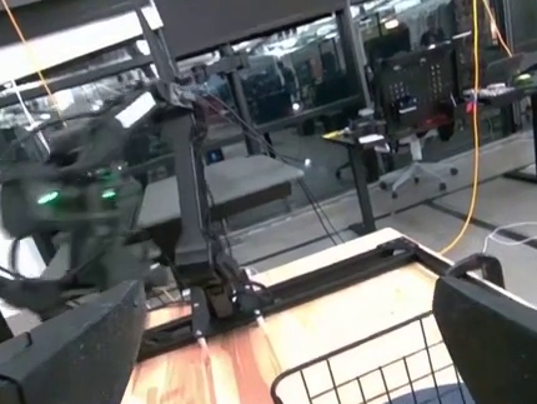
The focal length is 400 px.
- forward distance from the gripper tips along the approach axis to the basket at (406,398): 26.6 cm
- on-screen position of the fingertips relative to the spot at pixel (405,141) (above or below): below
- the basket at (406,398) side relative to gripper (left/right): right
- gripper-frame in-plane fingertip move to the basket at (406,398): 16.0 cm right; 29.3 cm down
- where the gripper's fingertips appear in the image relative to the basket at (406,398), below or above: above
